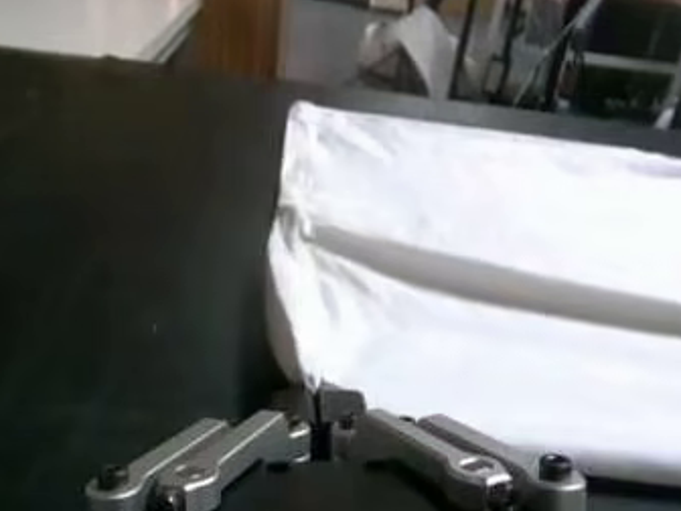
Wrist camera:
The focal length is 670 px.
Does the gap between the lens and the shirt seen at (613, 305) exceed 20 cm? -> yes
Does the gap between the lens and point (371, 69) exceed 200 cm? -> yes
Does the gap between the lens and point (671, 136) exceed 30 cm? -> yes
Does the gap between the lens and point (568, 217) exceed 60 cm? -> no
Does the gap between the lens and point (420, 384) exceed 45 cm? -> no
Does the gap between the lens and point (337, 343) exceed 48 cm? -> no
